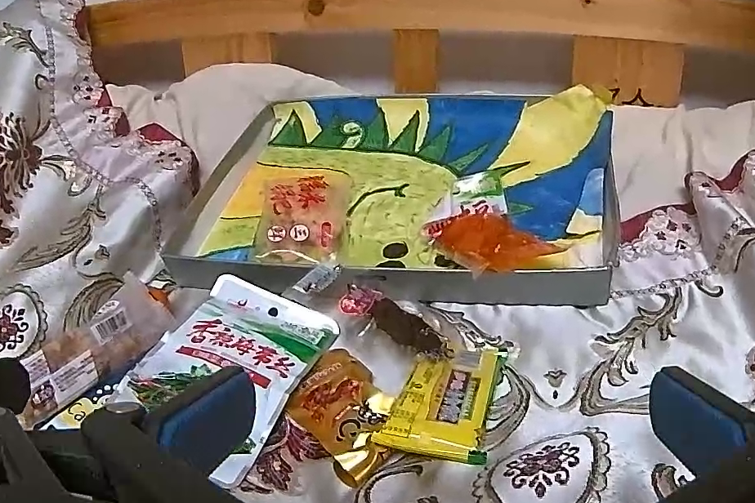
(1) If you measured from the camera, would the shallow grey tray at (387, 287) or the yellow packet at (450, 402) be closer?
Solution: The yellow packet
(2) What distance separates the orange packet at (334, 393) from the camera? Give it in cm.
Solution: Around 35.5 centimetres
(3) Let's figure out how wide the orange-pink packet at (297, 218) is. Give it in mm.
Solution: Around 69 millimetres
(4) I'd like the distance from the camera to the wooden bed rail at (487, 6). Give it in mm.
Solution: Around 591 millimetres
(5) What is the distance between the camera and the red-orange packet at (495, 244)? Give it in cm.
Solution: Around 42.6 centimetres
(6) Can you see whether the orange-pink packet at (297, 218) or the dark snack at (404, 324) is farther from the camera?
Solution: The orange-pink packet
